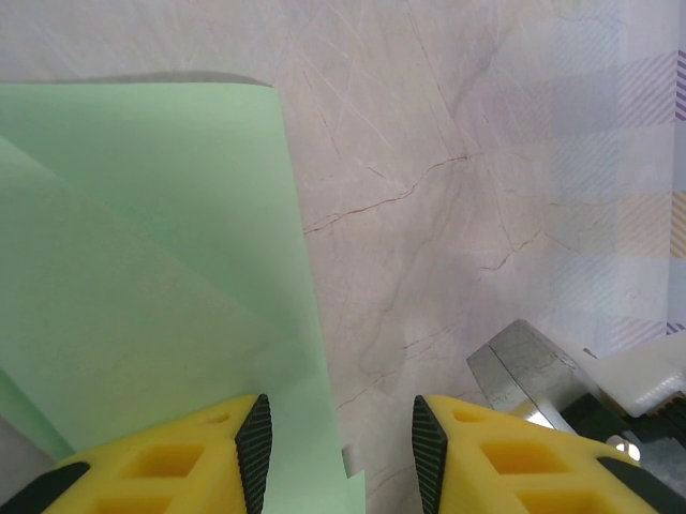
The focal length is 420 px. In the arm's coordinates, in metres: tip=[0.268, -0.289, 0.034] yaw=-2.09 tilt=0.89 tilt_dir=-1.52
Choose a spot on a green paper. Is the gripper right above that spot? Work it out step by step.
Green paper: pixel (158, 293)
Spot straight below the gripper: (289, 398)
Offset right in the picture ≈ -0.032 m
Offset up in the picture ≈ 0.029 m
Picture right, in the arm's axes = (cos(yaw), sin(yaw)) = (cos(-2.09), sin(-2.09)) = (-0.496, -0.868)
Picture up, in the arm's axes = (-sin(yaw), cos(yaw)) = (0.868, -0.496)
Move = offset right · picture right + offset up · picture up = -0.032 · (-0.496, -0.868) + 0.029 · (0.868, -0.496) = (0.041, 0.013) m
New position = tip + move = (0.268, -0.289) + (0.041, 0.013) = (0.309, -0.276) m
Distance to move = √(0.041² + 0.013²) = 0.043 m
Lined up (within 0.02 m)? 0.043 ≥ 0.02, so no
